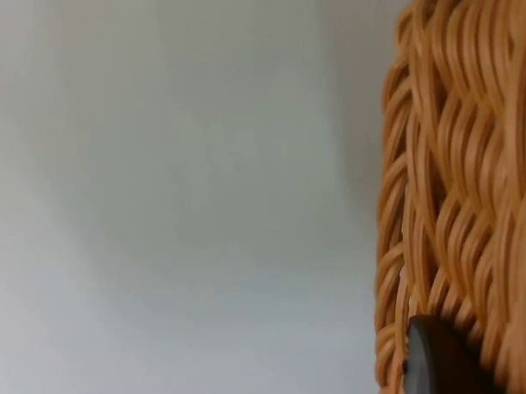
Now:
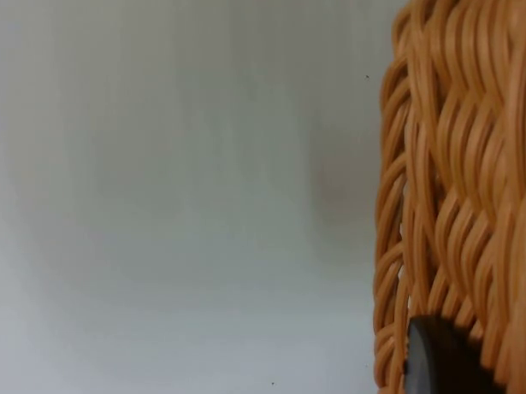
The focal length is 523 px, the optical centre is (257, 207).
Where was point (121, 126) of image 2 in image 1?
[60, 204]
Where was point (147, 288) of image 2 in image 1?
[113, 338]
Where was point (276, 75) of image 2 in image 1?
[211, 125]
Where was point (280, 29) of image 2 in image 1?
[208, 80]
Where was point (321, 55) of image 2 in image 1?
[257, 96]
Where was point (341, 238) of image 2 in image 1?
[310, 263]
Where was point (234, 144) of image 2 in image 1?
[178, 198]
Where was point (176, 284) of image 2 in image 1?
[141, 330]
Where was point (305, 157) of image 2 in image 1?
[257, 195]
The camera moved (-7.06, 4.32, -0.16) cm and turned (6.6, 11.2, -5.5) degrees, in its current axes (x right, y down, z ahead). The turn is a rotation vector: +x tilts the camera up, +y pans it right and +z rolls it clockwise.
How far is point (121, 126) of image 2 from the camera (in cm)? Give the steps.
Same point in image 1: (60, 204)
Lens distortion: small
Without the rotation = (60, 204) rotated by (-6.6, -11.2, 5.5) degrees = (-71, 241)
Parallax in x = -71 - 121 = -192 px
Pixels from centre = -71 - 257 = -328 px
Depth = (focal length * move right - pixels from centre * move ahead) / parallax = (523 * (-7.06) - (-328) * (-0.16)) / (-192) = (-3692.38 - 52.48) / (-192) = -3744.86 / (-192) = 19.5 cm
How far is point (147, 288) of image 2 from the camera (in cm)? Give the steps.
Same point in image 1: (113, 338)
Lens distortion: small
Without the rotation = (113, 338) rotated by (-6.6, -11.2, 5.5) degrees = (-30, 397)
Parallax in x = -30 - 147 = -177 px
Pixels from centre = -30 - 257 = -287 px
Depth = (focal length * move right - pixels from centre * move ahead) / parallax = (523 * (-7.06) - (-287) * (-0.16)) / (-177) = (-3692.38 - 45.92) / (-177) = -3738.3 / (-177) = 21.1 cm
